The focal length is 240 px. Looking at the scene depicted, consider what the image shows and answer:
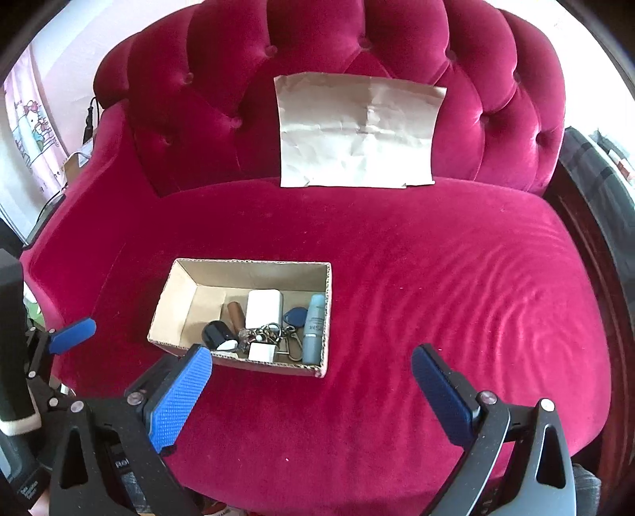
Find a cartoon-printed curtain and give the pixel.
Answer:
[32, 127]

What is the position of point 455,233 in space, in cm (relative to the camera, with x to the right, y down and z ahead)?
(23.5, -6.7, 35.2)

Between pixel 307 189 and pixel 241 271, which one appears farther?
pixel 307 189

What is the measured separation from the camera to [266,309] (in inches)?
11.38

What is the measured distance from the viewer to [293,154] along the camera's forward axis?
43.3cm

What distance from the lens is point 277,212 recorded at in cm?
41.5

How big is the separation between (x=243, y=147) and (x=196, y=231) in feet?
0.67

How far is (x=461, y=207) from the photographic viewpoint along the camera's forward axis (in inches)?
15.12

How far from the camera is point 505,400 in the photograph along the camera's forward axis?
214mm

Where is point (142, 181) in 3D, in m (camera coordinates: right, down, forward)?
(-0.446, -0.243, 0.485)

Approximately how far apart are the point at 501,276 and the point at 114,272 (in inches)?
28.45

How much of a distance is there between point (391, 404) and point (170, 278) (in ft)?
1.03

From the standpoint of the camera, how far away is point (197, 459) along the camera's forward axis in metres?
0.21

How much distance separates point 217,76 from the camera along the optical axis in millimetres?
337

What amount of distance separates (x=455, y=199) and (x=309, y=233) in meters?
0.29

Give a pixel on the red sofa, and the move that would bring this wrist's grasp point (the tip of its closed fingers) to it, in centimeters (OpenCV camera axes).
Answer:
(437, 278), offset (17.4, -3.1, 18.7)

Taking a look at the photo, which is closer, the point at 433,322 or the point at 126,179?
the point at 433,322

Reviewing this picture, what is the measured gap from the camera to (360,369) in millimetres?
267

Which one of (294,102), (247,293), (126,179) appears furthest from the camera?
(126,179)

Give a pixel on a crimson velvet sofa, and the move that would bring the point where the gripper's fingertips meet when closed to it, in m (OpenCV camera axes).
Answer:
[397, 278], offset (0.115, -0.031, 0.195)
